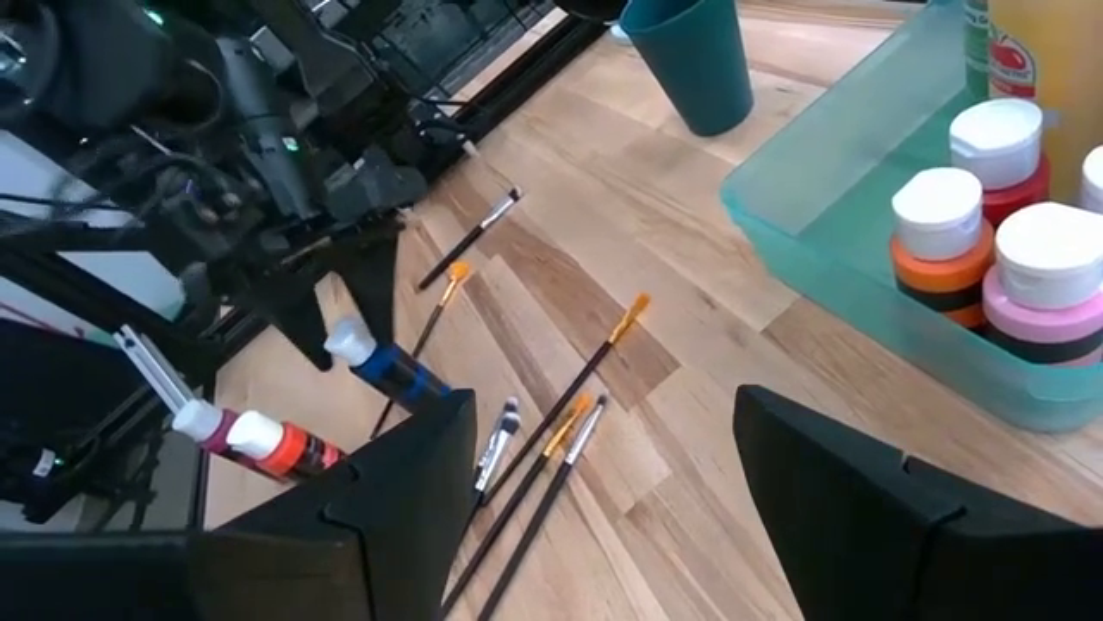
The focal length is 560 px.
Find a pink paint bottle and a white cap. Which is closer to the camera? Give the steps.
Pink paint bottle: pixel (1043, 282), depth ~ 16.7 cm
White cap: pixel (997, 126), depth ~ 20.0 cm
Comparison: 16.7 < 20.0
Closer to the camera: pink paint bottle
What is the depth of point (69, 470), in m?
0.68
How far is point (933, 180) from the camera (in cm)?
19.9
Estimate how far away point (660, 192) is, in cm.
44.0
